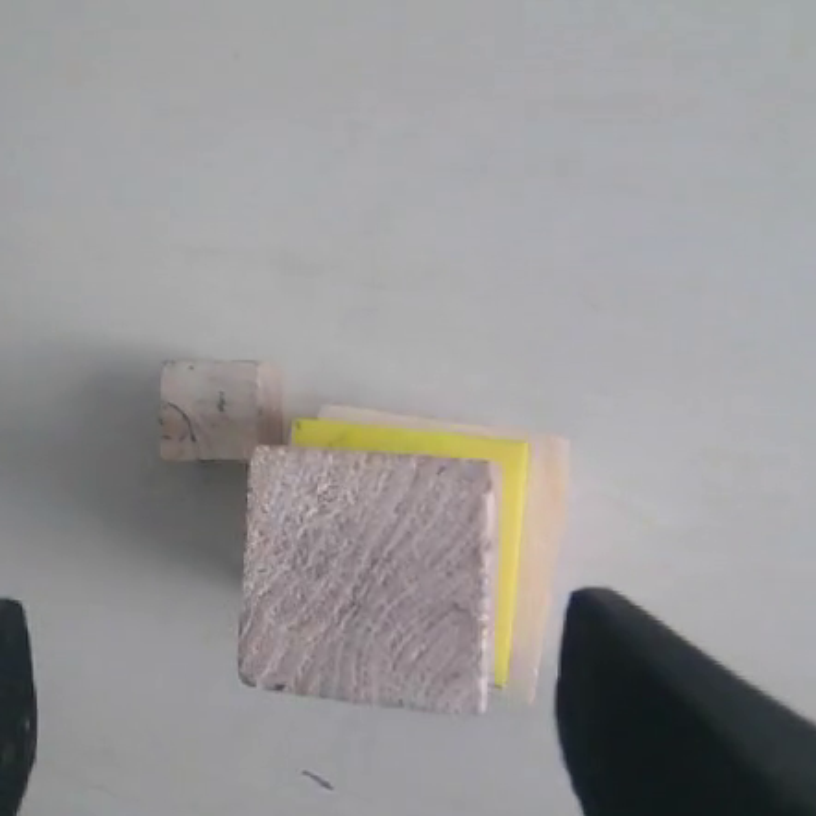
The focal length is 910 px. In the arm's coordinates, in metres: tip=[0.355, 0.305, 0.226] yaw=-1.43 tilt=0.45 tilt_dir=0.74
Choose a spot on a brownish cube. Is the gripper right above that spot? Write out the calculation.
Brownish cube: pixel (373, 576)
Going straight down, the gripper lands at: (366, 582)
Gap right in the image ≈ 0.001 m
Gap up in the image ≈ 0.002 m
Image right, in the arm's axes = (cos(yaw), sin(yaw)) = (cos(-1.43), sin(-1.43)) = (0.140, -0.990)
Image up, in the arm's axes = (-sin(yaw), cos(yaw)) = (0.990, 0.140)
Move = gap right × image right + gap up × image up = 0.001 × (0.140, -0.990) + 0.002 × (0.990, 0.140) = (0.002, -0.001) m
Target = tip + move = (0.355, 0.305) + (0.002, -0.001) = (0.357, 0.304) m
Distance to move = √(0.002² + (-0.001)²) = 0.002 m
Lined up (within 0.02 m)? 0.002 < 0.02, so yes
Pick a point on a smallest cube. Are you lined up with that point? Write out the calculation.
Smallest cube: pixel (218, 407)
Going straight down, the gripper lands at: (366, 582)
Gap right in the image ≈ -0.083 m
Gap up in the image ≈ 0.035 m
Image right, in the arm's axes = (cos(yaw), sin(yaw)) = (cos(-1.43), sin(-1.43)) = (0.140, -0.990)
Image up, in the arm's axes = (-sin(yaw), cos(yaw)) = (0.990, 0.140)
Move = gap right × image right + gap up × image up = -0.083 × (0.140, -0.990) + 0.035 × (0.990, 0.140) = (0.023, 0.087) m
Target = tip + move = (0.355, 0.305) + (0.023, 0.087) = (0.378, 0.392) m
Distance to move = √(0.023² + 0.087²) = 0.090 m
Lined up (within 0.02 m)? 0.090 ≥ 0.02, so no
